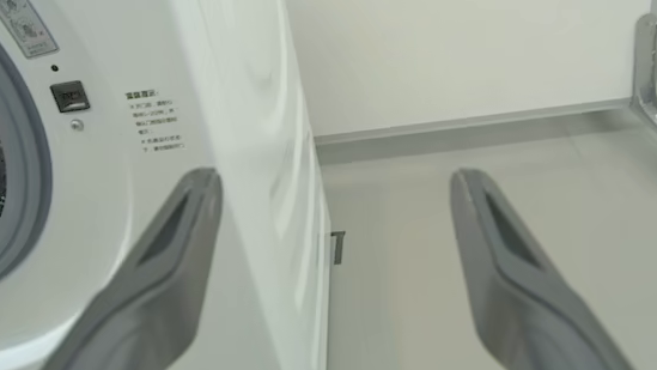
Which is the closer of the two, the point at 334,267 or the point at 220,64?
the point at 220,64

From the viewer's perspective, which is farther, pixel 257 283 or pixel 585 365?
pixel 257 283

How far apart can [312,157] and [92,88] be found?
1.633ft

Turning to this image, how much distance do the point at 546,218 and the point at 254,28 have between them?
587mm

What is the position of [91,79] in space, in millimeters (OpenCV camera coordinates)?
(-157, -70, 378)

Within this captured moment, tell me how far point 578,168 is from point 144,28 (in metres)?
0.873

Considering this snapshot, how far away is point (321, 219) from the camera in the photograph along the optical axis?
89.1cm

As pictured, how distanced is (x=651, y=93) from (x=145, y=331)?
1.135 meters

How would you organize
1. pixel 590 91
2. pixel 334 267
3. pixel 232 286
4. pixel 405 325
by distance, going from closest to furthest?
pixel 232 286 < pixel 405 325 < pixel 334 267 < pixel 590 91

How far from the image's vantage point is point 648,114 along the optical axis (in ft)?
3.340

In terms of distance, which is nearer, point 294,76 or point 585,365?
point 585,365

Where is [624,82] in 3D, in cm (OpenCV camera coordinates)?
(51.0, -18.0, 102.4)

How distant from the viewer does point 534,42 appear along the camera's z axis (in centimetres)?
98.5

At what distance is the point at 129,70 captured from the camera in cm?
36.0

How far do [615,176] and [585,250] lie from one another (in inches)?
8.21

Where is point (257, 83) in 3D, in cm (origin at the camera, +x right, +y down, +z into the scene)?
(-6.8, -9.6, 54.0)

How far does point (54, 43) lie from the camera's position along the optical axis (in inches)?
14.61

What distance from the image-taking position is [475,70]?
3.324ft

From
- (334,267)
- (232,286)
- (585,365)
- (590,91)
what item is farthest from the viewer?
(590,91)

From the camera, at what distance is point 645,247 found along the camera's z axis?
83.7 cm

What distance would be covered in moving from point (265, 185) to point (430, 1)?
57.1 cm

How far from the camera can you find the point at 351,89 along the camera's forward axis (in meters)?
1.037

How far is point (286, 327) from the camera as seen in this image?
53.1 cm
